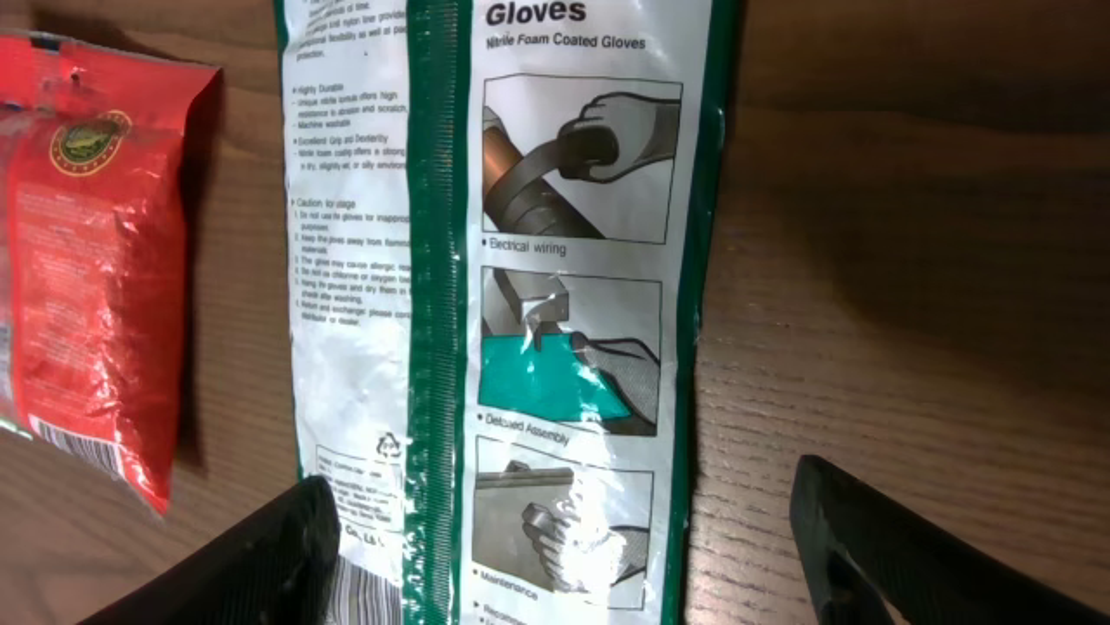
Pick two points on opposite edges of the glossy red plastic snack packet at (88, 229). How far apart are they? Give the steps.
Actual size ≈ 14.6 cm
Edges: (65, 450), (108, 51)
Apparent size = √((108 − 65)² + (450 − 51)²) = 401 px
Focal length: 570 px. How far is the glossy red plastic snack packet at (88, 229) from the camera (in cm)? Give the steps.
Distance from the camera = focal length × actual size ÷ apparent size = 570 × 14.6 ÷ 401 = 20.8 cm
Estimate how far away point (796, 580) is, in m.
0.14
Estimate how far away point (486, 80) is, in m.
0.14
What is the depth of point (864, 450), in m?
0.13
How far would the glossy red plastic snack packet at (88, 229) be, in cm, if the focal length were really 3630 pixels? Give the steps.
Distance from the camera = focal length × actual size ÷ apparent size = 3630 × 14.6 ÷ 401 = 132.2 cm
